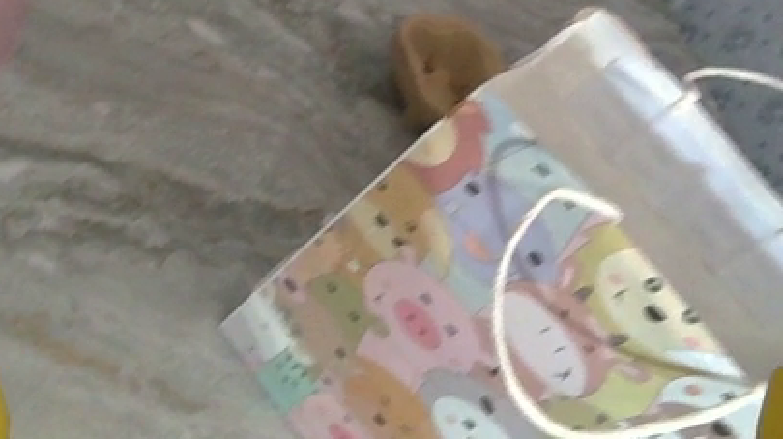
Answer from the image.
Is the target, the bag at (522,349), left or right of where the fingers are? Tell me briefly. -> To bring the tool in line with the bag at (522,349), nudge it right.
In gripper-forward terms, how far away is the bag at (522,349) from the tips (millimeters)? Tell me briefly. -> Along the tool axis, the bag at (522,349) sits beyond the tool tip by 173 mm.
